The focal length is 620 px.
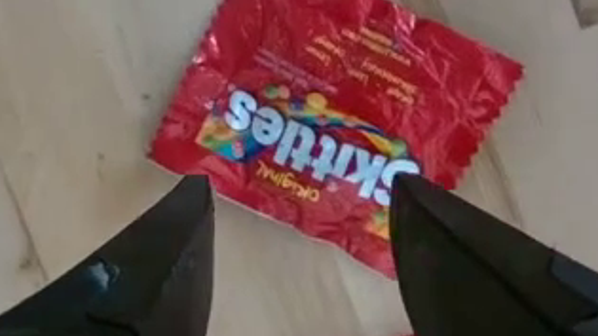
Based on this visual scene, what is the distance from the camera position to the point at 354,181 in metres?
0.178

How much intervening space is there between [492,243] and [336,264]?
0.111 meters

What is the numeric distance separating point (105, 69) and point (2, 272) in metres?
0.075

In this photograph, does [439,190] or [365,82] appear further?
[365,82]

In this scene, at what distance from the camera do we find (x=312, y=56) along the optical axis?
171mm

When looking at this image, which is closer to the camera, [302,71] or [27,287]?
[302,71]

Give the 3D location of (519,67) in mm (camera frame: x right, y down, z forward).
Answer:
(60, -28, 171)

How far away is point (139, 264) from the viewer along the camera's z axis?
0.072m

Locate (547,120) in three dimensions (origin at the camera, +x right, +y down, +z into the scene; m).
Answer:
(0.070, -0.014, 0.179)

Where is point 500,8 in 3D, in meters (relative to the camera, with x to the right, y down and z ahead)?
(0.056, -0.045, 0.171)

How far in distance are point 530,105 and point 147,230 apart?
13.1cm

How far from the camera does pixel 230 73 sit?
0.174 meters

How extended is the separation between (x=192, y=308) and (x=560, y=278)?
4.5 centimetres

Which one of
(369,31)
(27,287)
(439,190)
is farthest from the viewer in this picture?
(27,287)

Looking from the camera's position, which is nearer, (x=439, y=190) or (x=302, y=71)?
(x=439, y=190)

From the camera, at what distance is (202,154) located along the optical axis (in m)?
0.179

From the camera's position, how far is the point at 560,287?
7.2 cm

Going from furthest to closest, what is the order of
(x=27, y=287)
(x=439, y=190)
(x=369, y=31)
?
(x=27, y=287), (x=369, y=31), (x=439, y=190)

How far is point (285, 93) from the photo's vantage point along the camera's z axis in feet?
0.569

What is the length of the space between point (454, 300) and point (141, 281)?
0.143ft

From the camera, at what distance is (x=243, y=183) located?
0.591 ft

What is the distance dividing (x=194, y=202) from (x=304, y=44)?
0.288 ft

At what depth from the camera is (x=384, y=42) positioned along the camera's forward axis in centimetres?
17.0
